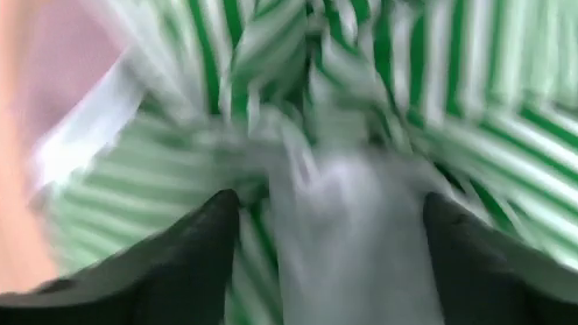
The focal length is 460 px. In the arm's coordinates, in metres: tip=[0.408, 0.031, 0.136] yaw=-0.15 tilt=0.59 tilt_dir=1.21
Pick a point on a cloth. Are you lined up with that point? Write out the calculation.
Cloth: at (415, 8)
Going straight down, the gripper lands at: (335, 200)
Error right in the image ≈ 0.020 m
Error up in the image ≈ 0.062 m
Image right, in the arm's axes = (cos(yaw), sin(yaw)) = (cos(-0.15), sin(-0.15)) = (0.989, -0.149)
Image up, in the arm's axes = (-sin(yaw), cos(yaw)) = (0.149, 0.989)
Move = error right × image right + error up × image up = 0.020 × (0.989, -0.149) + 0.062 × (0.149, 0.989) = (0.029, 0.058) m
Goal = tip + move = (0.408, 0.031) + (0.029, 0.058) = (0.437, 0.089) m
Length of the move = √(0.029² + 0.058²) = 0.065 m
Lined up (within 0.02 m)? 0.065 ≥ 0.02, so no
